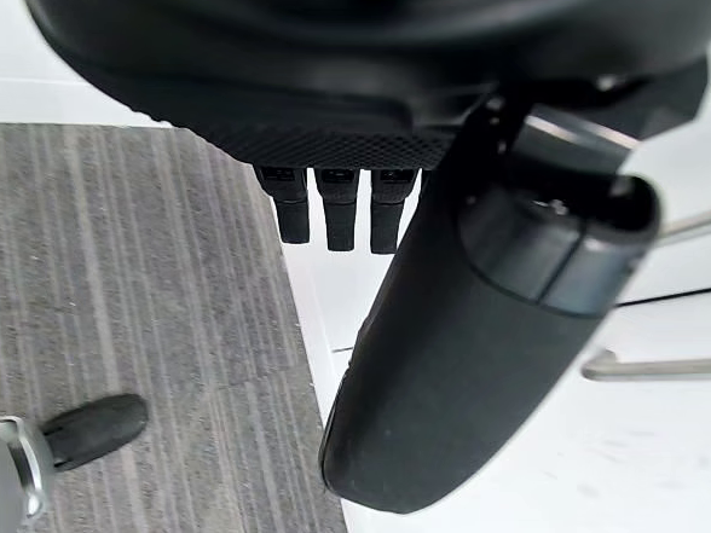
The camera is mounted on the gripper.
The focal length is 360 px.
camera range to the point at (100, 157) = 0.535 m
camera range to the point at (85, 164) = 0.523 m
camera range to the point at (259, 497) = 0.509 m
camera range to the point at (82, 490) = 0.427 m
